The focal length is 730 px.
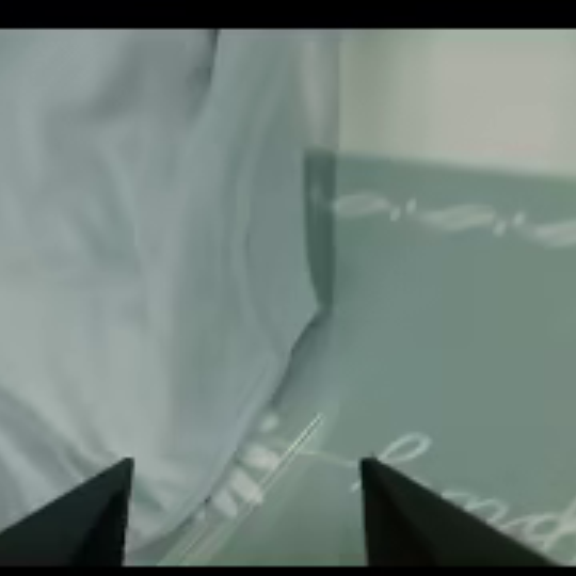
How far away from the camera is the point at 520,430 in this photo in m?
0.261

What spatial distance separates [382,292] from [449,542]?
13.8cm

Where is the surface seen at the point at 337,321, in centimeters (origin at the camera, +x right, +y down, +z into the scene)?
(1.9, 1.3, 28.4)

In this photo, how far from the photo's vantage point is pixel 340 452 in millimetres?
301

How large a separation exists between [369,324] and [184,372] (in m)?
0.098

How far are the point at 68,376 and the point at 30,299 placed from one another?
44 millimetres

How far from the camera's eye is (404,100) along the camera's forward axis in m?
0.247

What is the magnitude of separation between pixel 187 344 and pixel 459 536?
19.7cm

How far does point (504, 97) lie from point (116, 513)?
0.549 ft

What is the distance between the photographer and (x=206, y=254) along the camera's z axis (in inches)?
11.92

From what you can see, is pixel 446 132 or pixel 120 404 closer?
pixel 446 132

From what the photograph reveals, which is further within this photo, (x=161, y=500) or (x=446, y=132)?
(x=161, y=500)

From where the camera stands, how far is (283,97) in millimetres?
265

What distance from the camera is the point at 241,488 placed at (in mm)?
338

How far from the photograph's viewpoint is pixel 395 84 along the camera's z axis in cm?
24.7

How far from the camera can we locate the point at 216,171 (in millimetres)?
287

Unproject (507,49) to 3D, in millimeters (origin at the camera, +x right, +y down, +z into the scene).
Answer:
(65, -71, 230)

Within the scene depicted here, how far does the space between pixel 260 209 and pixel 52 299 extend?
0.130 metres

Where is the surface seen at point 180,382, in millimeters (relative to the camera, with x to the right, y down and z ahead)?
(-49, 43, 334)

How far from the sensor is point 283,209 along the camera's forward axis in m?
0.283

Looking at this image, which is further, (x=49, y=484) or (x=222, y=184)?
(x=49, y=484)
